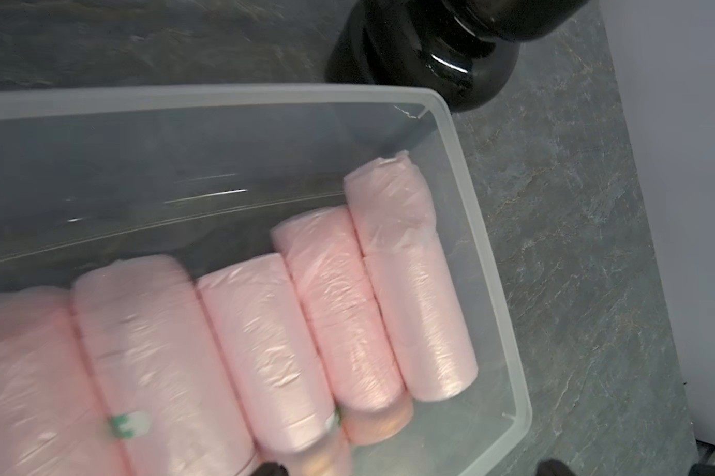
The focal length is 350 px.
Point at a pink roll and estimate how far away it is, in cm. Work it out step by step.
Location: (388, 195)
Edges: (377, 158), (447, 398)
Apparent size = √((447 − 377)² + (398 − 158)²) = 250 px
True size ≈ 13.0 cm
Distance = focal length × true size / apparent size = 350 × 13.0 / 250 = 18.2 cm
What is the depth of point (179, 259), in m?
0.199
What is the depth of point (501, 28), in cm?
16.5
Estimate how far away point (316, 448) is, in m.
0.179
